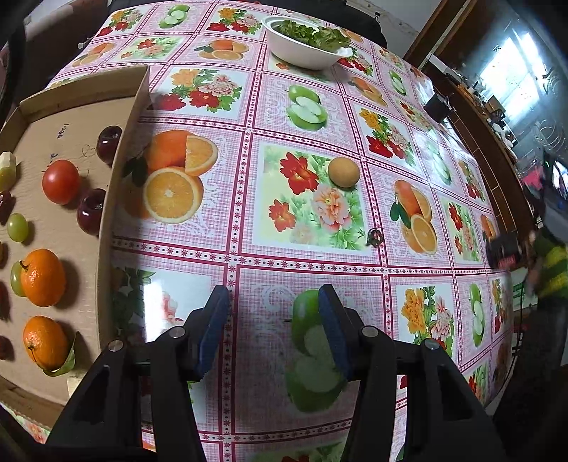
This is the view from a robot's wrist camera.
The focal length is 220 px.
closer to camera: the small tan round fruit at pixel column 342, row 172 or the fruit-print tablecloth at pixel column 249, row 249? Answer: It looks like the fruit-print tablecloth is nearer.
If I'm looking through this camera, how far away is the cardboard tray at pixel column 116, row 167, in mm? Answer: It's about 108mm away.
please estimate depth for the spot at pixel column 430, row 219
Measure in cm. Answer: I'd say 21.0cm.
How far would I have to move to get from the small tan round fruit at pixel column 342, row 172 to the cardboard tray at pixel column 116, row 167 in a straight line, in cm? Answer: It's about 16.7cm.
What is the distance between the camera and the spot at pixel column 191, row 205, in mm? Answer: Depth: 144mm.
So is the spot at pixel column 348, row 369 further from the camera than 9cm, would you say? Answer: no
